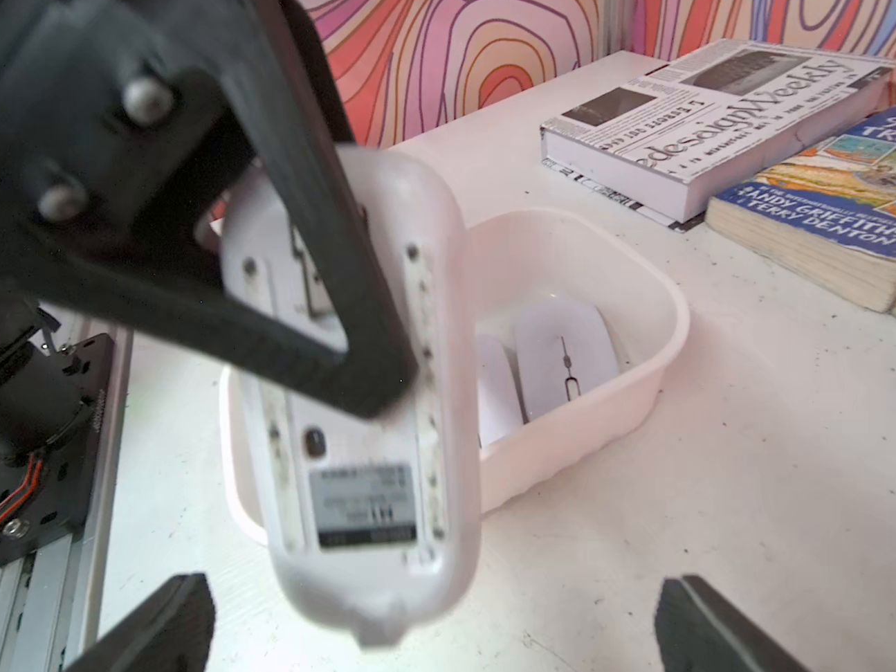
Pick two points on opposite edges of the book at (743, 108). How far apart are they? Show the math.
Real size ≈ 25.8 cm
Opposite edges: (593, 181), (856, 55)
Size in the image = √((856 - 593)² + (181 - 55)²) = 292 px
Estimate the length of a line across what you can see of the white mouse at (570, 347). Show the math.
Real size ≈ 5.8 cm
Opposite edges: (518, 367), (608, 333)
Size in the image = √((608 - 518)² + (367 - 333)²) = 96 px
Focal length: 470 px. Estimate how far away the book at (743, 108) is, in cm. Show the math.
Distance = focal length · real size / size in the image = 470 · 25.8 / 292 = 41.5 cm
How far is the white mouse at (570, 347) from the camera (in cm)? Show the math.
Distance = focal length · real size / size in the image = 470 · 5.8 / 96 = 28.4 cm
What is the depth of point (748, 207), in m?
0.339
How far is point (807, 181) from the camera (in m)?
0.346
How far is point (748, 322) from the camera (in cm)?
30.2
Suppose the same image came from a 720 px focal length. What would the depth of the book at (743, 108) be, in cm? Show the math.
Distance = focal length · real size / size in the image = 720 · 25.8 / 292 = 63.6 cm
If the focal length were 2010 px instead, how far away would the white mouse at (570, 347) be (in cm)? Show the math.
Distance = focal length · real size / size in the image = 2010 · 5.8 / 96 = 121.4 cm
